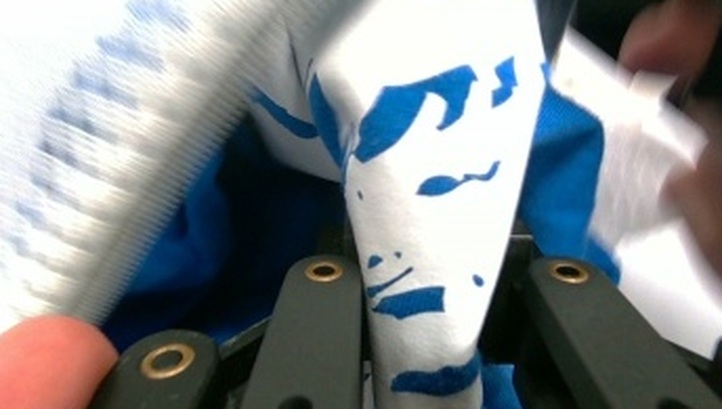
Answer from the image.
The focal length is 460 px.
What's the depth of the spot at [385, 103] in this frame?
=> Judging by eye, the spot at [385, 103] is 0.066 metres from the camera.
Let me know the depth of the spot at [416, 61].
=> Judging by eye, the spot at [416, 61] is 0.066 metres from the camera.
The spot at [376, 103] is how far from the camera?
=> The scene depth at the spot at [376, 103] is 0.067 metres.
